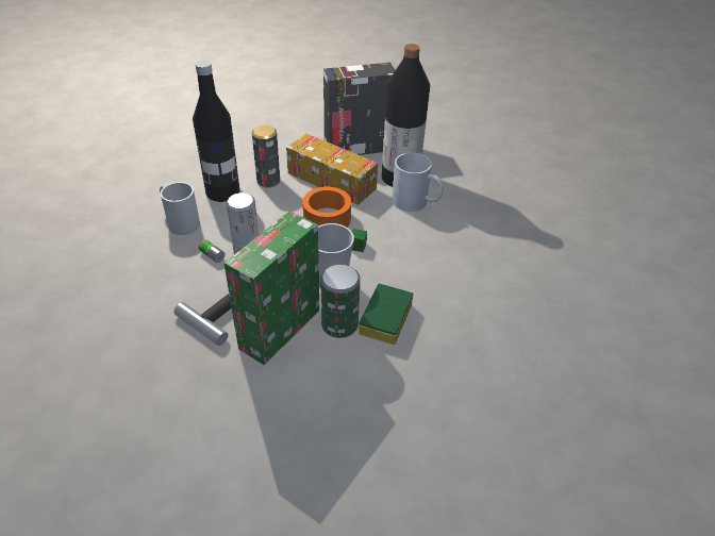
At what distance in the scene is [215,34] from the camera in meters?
1.968

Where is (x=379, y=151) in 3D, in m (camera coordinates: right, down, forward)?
(0.052, -0.282, 1.506)

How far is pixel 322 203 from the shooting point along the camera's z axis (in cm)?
134.0

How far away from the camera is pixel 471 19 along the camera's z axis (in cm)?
209.6

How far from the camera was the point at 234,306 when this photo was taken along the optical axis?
0.983 m

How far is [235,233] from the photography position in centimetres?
117.1

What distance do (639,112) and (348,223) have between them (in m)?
0.921

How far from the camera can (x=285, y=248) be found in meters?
0.950

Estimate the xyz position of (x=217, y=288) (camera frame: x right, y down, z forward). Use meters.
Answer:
(-0.264, 0.039, 1.168)

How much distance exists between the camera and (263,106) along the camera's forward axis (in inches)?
65.07

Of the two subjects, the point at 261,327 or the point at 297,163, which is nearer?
the point at 261,327

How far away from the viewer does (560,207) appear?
4.502 ft

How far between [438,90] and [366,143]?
0.383m

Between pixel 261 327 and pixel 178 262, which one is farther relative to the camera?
pixel 178 262

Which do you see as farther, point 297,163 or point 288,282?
point 297,163

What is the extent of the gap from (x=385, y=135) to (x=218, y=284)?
0.484m

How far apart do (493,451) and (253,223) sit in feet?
1.912
